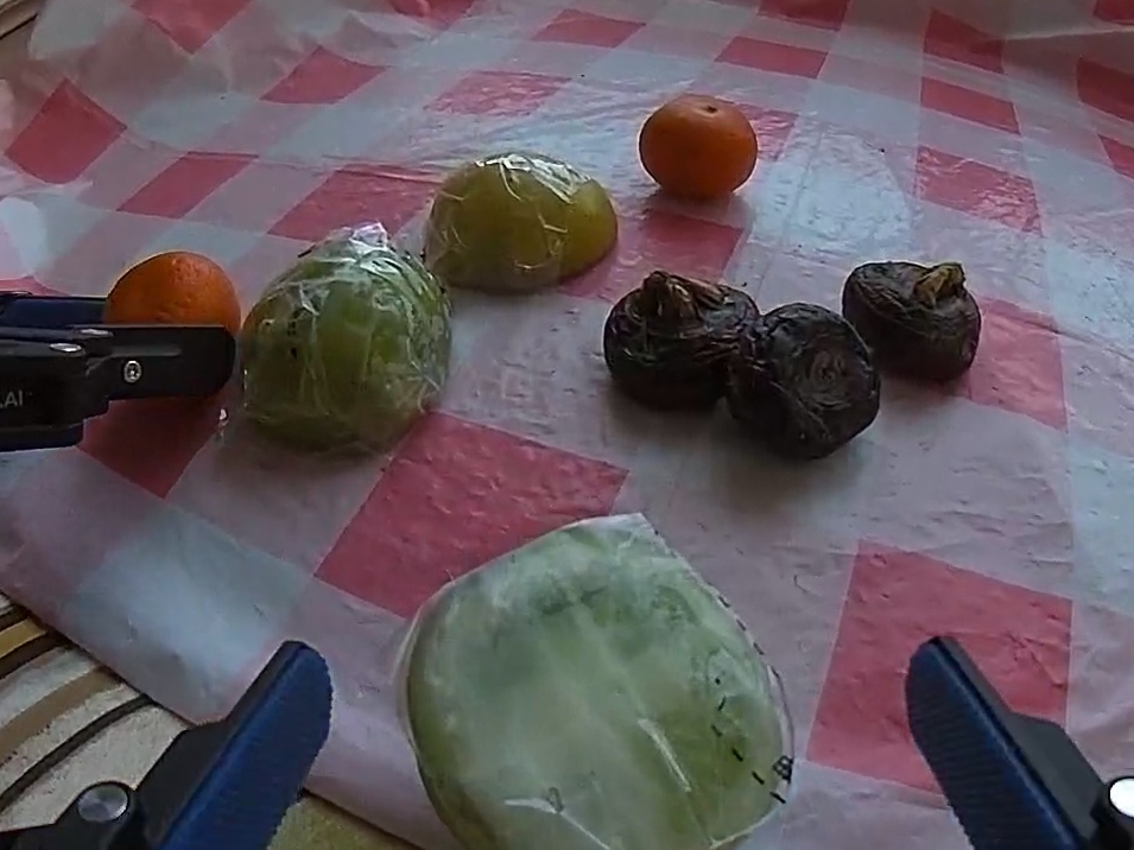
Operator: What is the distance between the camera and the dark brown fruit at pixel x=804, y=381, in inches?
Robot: 6.4
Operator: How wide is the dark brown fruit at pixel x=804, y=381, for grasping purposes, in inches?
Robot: 1.4
